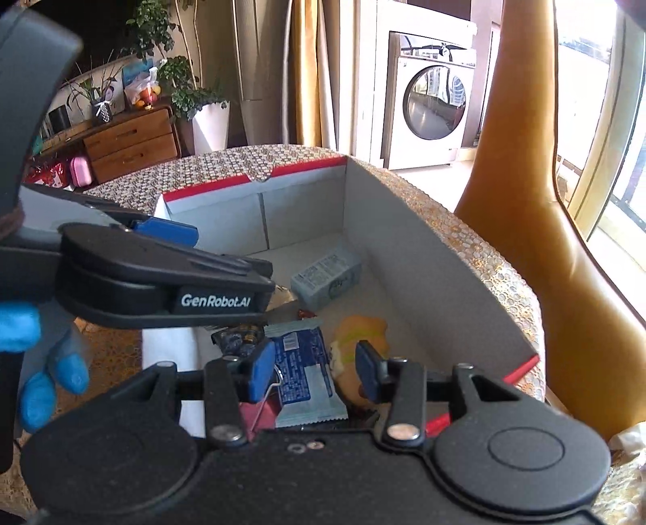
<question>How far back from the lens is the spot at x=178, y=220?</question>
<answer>0.281m</answer>
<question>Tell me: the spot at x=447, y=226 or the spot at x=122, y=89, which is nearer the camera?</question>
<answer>the spot at x=447, y=226</answer>
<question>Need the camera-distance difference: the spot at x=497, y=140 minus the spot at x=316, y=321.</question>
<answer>0.172m</answer>
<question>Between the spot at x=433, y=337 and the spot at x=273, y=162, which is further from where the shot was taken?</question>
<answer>the spot at x=273, y=162</answer>
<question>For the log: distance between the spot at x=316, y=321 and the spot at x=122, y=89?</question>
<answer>1.873m</answer>
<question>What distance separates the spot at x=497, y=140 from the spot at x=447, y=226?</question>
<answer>0.228m</answer>
